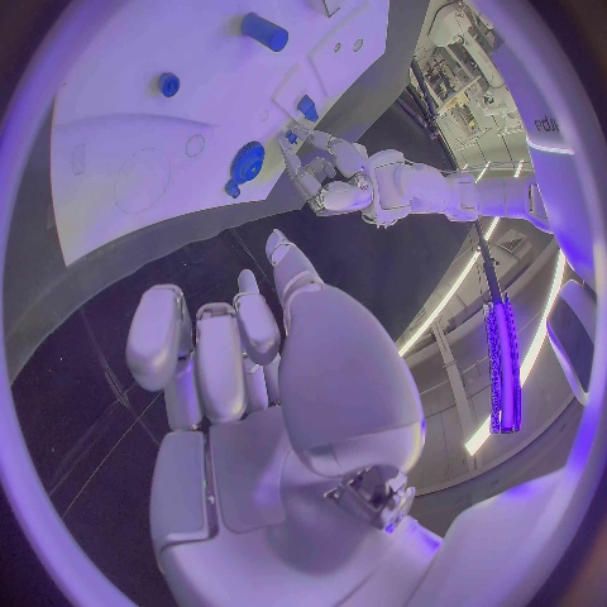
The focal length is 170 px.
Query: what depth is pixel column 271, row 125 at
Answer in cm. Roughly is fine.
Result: Close to 21 centimeters.
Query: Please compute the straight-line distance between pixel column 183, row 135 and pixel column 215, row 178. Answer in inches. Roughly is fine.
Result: Straight line: 4 inches.
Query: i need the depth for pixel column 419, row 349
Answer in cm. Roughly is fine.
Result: Somewhere near 248 centimeters.
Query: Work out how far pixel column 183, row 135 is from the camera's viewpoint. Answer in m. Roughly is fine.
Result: 0.12 meters, roughly.
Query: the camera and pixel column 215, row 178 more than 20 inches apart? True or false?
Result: false
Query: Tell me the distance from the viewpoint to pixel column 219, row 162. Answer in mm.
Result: Approximately 190 millimeters.
